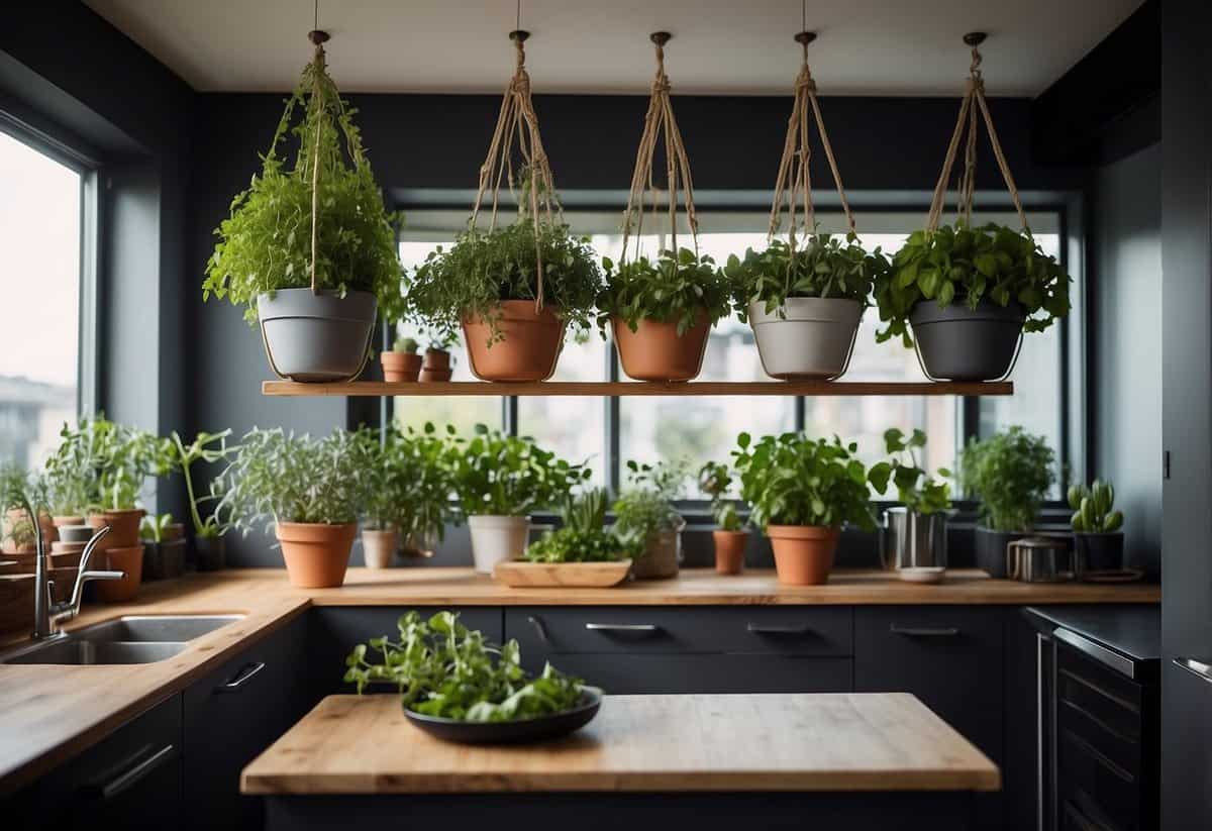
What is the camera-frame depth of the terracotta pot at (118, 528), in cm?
335.2
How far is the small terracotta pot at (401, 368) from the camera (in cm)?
322.1
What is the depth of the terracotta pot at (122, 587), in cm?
329.3
